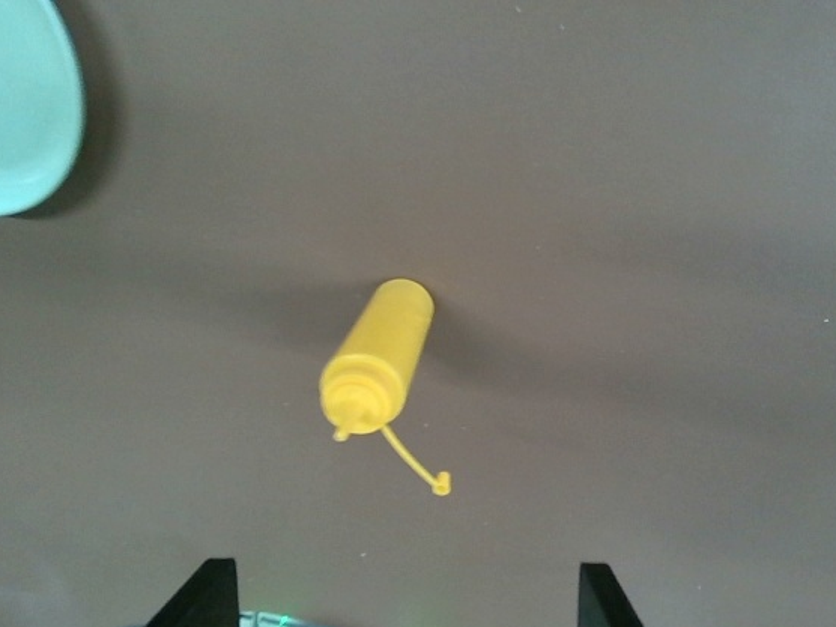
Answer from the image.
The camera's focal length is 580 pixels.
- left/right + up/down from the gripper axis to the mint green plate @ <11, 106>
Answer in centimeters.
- Move 29.3cm left and 21.0cm up.
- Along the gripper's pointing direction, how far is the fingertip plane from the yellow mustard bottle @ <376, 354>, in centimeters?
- 16.9cm ahead.
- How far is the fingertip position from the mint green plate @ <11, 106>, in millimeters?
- That's about 448mm.
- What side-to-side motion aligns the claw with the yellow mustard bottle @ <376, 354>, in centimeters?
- About 3.0cm left, I think.
